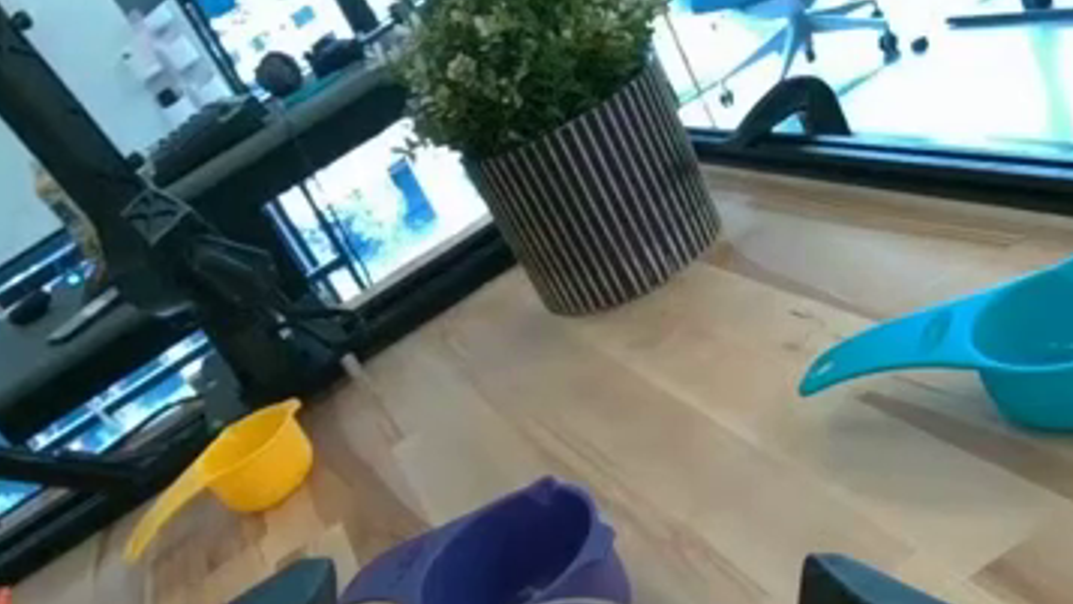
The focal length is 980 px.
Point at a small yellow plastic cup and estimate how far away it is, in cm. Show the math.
Pixel: (250, 467)
Opposite edges: (139, 521), (309, 436)
Size in pixels = √((309 - 139)² + (521 - 436)²) = 190 px
Physical size ≈ 11.7 cm
Depth = focal length · physical size / size in pixels = 980 · 11.7 / 190 = 60.3 cm
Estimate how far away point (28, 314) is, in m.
1.410
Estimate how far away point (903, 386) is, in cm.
40.0
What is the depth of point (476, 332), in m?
0.698
